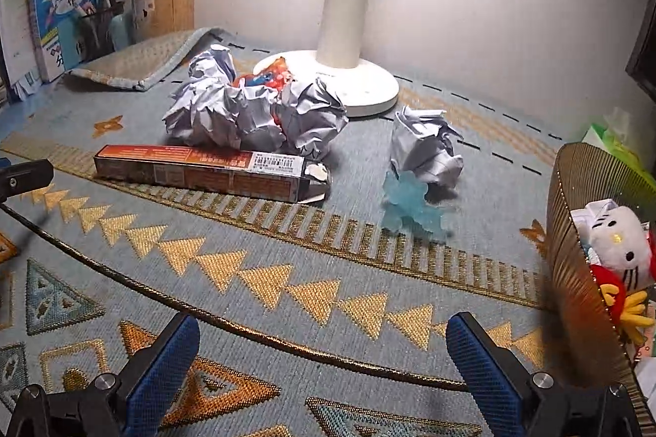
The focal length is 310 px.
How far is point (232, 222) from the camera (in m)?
0.173
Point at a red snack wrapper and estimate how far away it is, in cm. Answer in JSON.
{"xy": [268, 78], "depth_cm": 23.0}
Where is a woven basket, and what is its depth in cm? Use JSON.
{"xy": [581, 254], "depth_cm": 10.0}
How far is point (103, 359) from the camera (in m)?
0.109
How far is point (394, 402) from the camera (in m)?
0.120
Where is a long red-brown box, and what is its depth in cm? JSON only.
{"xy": [208, 172], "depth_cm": 17.8}
